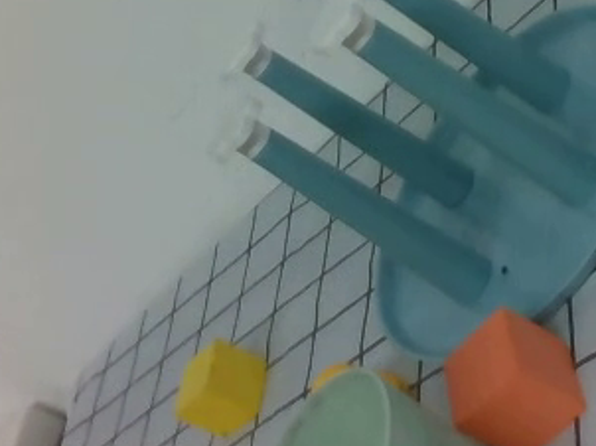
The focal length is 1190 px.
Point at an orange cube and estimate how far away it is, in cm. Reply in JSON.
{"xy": [514, 381], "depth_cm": 40.7}
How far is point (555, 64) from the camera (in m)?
0.538
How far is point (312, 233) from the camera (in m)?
0.691
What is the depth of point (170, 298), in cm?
83.3
